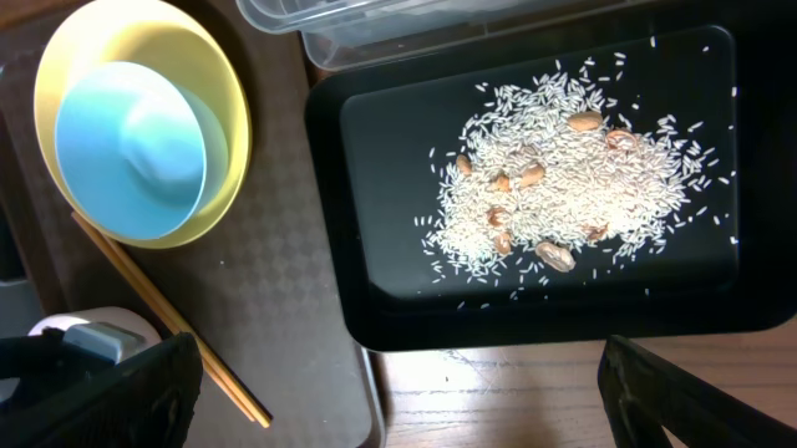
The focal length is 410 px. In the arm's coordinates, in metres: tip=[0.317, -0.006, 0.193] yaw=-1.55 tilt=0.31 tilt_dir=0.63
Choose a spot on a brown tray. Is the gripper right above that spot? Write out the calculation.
Brown tray: at (247, 280)
Spot straight below the gripper: (447, 222)
Gap right in the picture ≈ -0.161 m
Gap up in the picture ≈ -0.055 m
Picture right, in the arm's axes = (cos(yaw), sin(yaw)) = (cos(-1.55), sin(-1.55)) = (0.021, -1.000)
Picture up, in the arm's axes = (-sin(yaw), cos(yaw)) = (1.000, 0.021)
Move = gap right × picture right + gap up × picture up = -0.161 × (0.021, -1.000) + (-0.055) × (1.000, 0.021) = (-0.058, 0.160) m
Goal = tip + move = (0.317, -0.006) + (-0.058, 0.160) = (0.259, 0.154) m
Length of the move = √((-0.058)² + 0.160²) = 0.170 m
Lined up (within 0.02 m)? 0.170 ≥ 0.02, so no
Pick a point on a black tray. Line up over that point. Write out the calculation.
Black tray: at (389, 111)
Spot straight below the gripper: (447, 222)
Gap right in the picture ≈ -0.042 m
Gap up in the picture ≈ 0.078 m
Picture right, in the arm's axes = (cos(yaw), sin(yaw)) = (cos(-1.55), sin(-1.55)) = (0.021, -1.000)
Picture up, in the arm's axes = (-sin(yaw), cos(yaw)) = (1.000, 0.021)
Move = gap right × picture right + gap up × picture up = -0.042 × (0.021, -1.000) + 0.078 × (1.000, 0.021) = (0.077, 0.044) m
Goal = tip + move = (0.317, -0.006) + (0.077, 0.044) = (0.394, 0.038) m
Length of the move = √(0.077² + 0.044²) = 0.089 m
Already lined up (within 0.02 m)? 0.089 ≥ 0.02, so no
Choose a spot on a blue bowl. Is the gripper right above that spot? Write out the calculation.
Blue bowl: at (131, 151)
Spot straight below the gripper: (447, 222)
Gap right in the picture ≈ -0.252 m
Gap up in the picture ≈ 0.050 m
Picture right, in the arm's axes = (cos(yaw), sin(yaw)) = (cos(-1.55), sin(-1.55)) = (0.021, -1.000)
Picture up, in the arm's axes = (-sin(yaw), cos(yaw)) = (1.000, 0.021)
Move = gap right × picture right + gap up × picture up = -0.252 × (0.021, -1.000) + 0.050 × (1.000, 0.021) = (0.045, 0.253) m
Goal = tip + move = (0.317, -0.006) + (0.045, 0.253) = (0.362, 0.247) m
Length of the move = √(0.045² + 0.253²) = 0.257 m
Lined up (within 0.02 m)? 0.257 ≥ 0.02, so no
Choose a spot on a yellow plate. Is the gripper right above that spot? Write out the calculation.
Yellow plate: at (140, 31)
Spot straight below the gripper: (447, 222)
Gap right in the picture ≈ -0.231 m
Gap up in the picture ≈ 0.139 m
Picture right, in the arm's axes = (cos(yaw), sin(yaw)) = (cos(-1.55), sin(-1.55)) = (0.021, -1.000)
Picture up, in the arm's axes = (-sin(yaw), cos(yaw)) = (1.000, 0.021)
Move = gap right × picture right + gap up × picture up = -0.231 × (0.021, -1.000) + 0.139 × (1.000, 0.021) = (0.134, 0.234) m
Goal = tip + move = (0.317, -0.006) + (0.134, 0.234) = (0.451, 0.228) m
Length of the move = √(0.134² + 0.234²) = 0.270 m
Lined up (within 0.02 m)? 0.270 ≥ 0.02, so no
